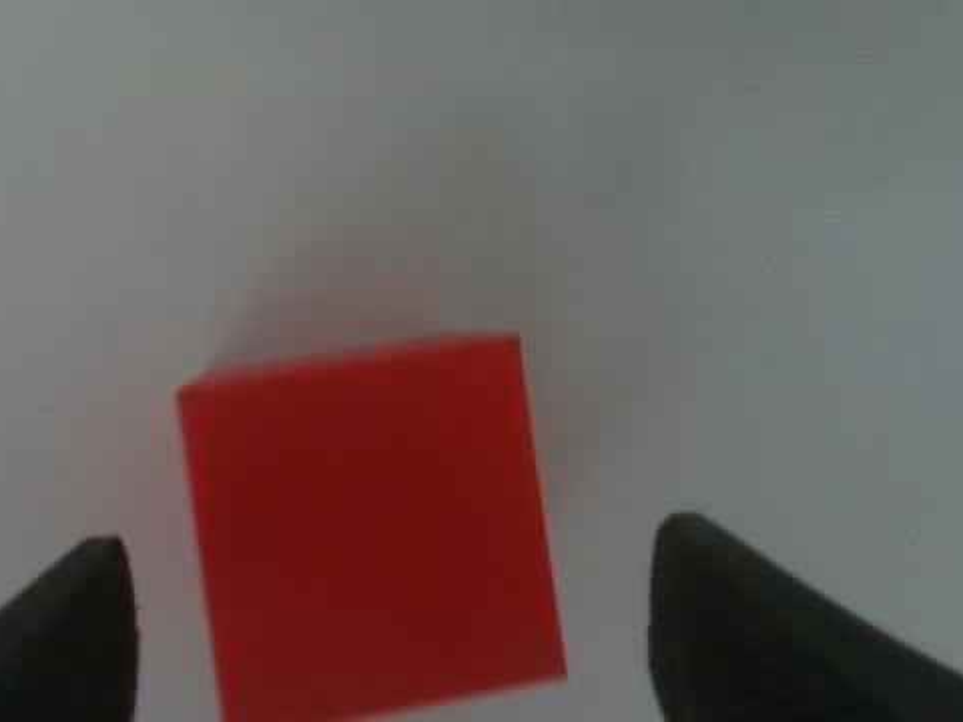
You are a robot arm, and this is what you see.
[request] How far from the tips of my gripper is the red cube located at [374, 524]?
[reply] 0.023 m
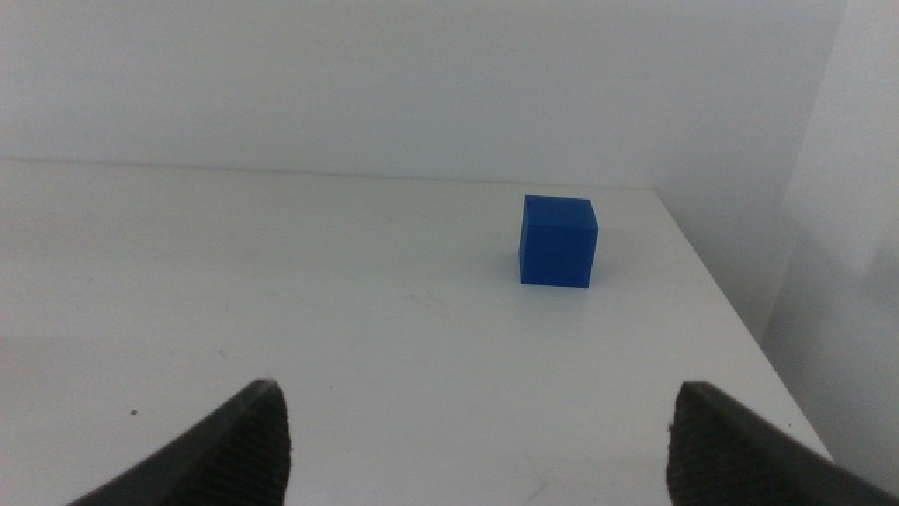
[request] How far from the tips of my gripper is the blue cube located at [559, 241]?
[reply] 0.343 m
